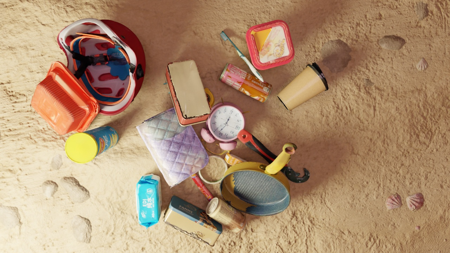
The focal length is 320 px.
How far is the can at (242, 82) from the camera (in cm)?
91.9
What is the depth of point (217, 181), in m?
0.949
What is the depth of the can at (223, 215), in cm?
93.7
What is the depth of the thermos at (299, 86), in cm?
92.4
